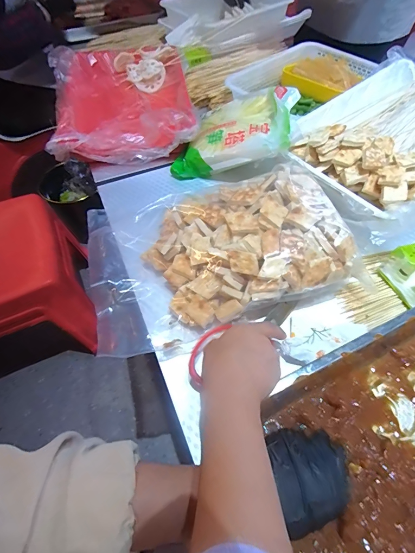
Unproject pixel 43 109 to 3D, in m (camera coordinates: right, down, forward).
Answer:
(-0.592, -0.604, 1.155)

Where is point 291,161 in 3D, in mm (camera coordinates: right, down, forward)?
(134, -184, 509)

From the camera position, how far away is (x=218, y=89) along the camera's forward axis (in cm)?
72.2

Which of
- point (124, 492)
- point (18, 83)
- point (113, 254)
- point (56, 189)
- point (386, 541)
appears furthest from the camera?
point (56, 189)

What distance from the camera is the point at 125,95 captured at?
781mm

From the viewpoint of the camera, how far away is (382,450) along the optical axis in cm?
35.6

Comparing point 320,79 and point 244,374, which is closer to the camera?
point 244,374

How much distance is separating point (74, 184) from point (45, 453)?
3.637ft

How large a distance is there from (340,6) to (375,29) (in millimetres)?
132

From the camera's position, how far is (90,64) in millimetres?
783

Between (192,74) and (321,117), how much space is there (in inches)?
16.15

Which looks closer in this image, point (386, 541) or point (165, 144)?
point (386, 541)

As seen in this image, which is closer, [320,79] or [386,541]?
[386,541]

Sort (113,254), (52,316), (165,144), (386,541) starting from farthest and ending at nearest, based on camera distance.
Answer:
1. (52,316)
2. (165,144)
3. (113,254)
4. (386,541)

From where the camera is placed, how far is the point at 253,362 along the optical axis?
12.37 inches

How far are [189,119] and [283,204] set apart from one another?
0.266m

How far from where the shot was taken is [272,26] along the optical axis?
89.0cm

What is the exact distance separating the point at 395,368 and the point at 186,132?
0.505 meters

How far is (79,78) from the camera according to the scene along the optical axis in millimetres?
739

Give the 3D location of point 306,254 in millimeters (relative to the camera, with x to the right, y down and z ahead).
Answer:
(126, -29, 410)

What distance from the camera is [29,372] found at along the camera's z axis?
1007 mm

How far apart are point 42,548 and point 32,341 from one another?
87.7 cm

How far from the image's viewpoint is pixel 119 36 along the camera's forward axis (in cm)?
98.6
